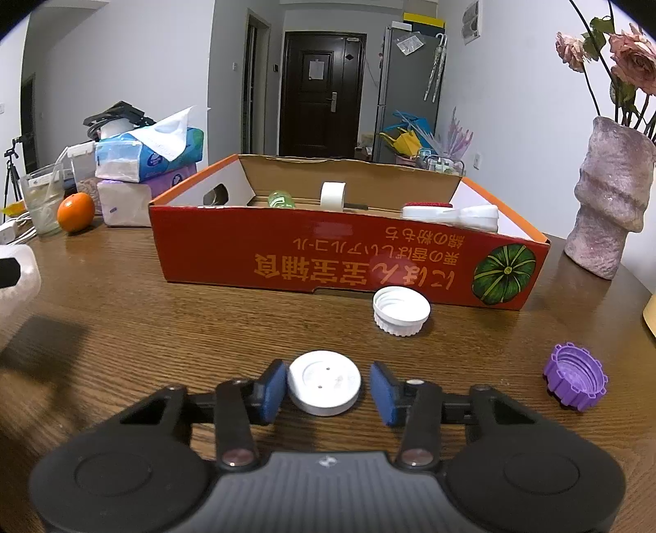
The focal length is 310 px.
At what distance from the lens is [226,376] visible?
16.8 centimetres

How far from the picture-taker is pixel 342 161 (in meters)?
0.389

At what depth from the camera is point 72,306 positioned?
0.203 meters

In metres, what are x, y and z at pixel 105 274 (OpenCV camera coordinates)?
(-0.225, -0.022, 0.247)

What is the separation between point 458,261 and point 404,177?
0.228 metres

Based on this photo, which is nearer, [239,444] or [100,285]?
[239,444]

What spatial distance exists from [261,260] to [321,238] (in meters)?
0.050

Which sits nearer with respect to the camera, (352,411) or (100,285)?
(352,411)

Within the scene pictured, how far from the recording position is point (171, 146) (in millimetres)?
321

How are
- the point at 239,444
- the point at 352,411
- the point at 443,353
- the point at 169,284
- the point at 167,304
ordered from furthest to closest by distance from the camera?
the point at 169,284 > the point at 167,304 > the point at 443,353 > the point at 352,411 > the point at 239,444

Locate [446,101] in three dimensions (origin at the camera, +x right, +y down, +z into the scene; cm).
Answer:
(99.7, -166.3, 207.7)

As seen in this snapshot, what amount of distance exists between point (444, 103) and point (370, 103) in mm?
2065

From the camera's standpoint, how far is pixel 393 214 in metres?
0.417

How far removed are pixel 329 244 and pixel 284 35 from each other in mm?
4875

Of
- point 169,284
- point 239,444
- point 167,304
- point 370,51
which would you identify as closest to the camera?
point 239,444

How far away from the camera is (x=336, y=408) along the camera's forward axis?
0.475 feet

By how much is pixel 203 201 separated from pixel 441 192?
320 mm

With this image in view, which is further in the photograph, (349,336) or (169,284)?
(169,284)

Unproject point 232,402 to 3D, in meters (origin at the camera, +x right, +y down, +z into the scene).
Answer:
(-0.029, 0.031, 0.083)

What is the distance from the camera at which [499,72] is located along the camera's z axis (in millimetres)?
1086

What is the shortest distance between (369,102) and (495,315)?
4.563m

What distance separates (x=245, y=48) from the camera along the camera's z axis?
2412 millimetres

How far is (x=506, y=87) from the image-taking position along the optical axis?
104.5 cm
